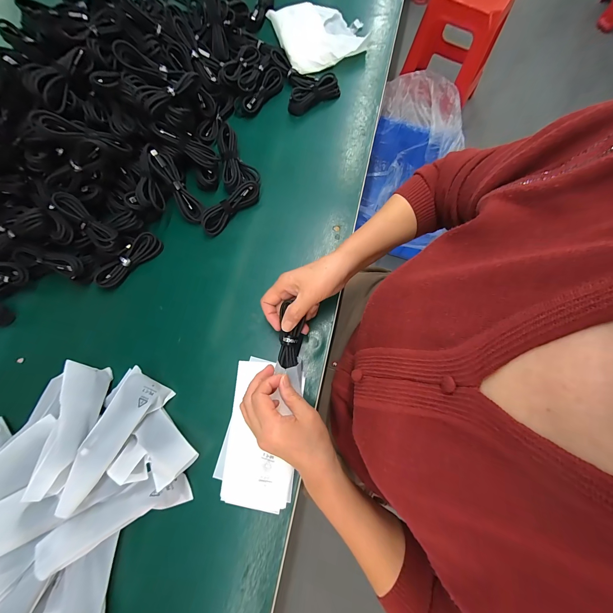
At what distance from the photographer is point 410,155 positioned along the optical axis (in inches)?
52.81

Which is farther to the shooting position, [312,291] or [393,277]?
[312,291]

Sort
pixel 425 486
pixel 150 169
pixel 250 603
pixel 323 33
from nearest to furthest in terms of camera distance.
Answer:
pixel 425 486, pixel 250 603, pixel 150 169, pixel 323 33

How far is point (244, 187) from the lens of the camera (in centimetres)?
43.6

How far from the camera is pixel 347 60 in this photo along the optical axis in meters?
0.557

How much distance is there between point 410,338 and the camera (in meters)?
0.232

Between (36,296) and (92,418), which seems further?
(36,296)

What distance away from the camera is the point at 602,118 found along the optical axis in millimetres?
178

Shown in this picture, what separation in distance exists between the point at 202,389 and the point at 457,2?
1.892 m

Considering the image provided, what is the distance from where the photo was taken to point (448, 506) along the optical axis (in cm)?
17.6

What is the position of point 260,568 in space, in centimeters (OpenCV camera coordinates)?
(-5.5, 31.7, 31.8)

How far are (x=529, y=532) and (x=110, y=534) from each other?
16.15 inches

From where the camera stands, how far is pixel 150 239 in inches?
16.66

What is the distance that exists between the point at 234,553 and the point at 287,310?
30.4cm

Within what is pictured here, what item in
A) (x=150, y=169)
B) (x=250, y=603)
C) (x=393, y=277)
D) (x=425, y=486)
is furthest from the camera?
(x=150, y=169)

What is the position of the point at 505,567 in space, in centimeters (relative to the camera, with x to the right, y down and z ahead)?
(11.2, 14.8, 14.9)

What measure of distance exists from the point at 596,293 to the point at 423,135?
141.5 cm

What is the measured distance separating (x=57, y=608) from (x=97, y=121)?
61.7 centimetres

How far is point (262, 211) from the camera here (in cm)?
46.2

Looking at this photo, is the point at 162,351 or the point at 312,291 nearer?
the point at 312,291

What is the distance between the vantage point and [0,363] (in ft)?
1.264

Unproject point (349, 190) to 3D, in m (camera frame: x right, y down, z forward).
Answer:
(0.077, -0.209, 0.476)

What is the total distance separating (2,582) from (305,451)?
0.336m
